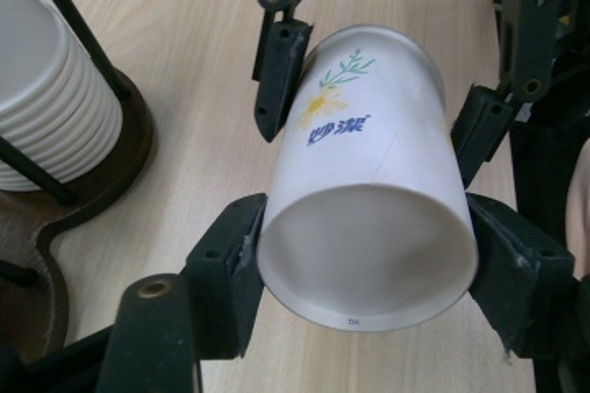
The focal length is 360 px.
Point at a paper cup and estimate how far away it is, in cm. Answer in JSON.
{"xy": [366, 249], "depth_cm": 7.4}
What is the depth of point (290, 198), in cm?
6.9
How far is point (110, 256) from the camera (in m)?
0.169
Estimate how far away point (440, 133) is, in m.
0.084
